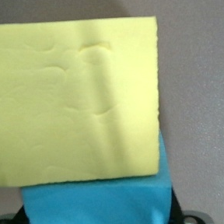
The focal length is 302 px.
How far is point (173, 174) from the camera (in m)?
0.173
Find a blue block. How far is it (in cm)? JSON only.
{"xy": [99, 215], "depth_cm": 11.7}
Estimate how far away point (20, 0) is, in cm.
15.8
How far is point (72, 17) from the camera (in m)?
0.159
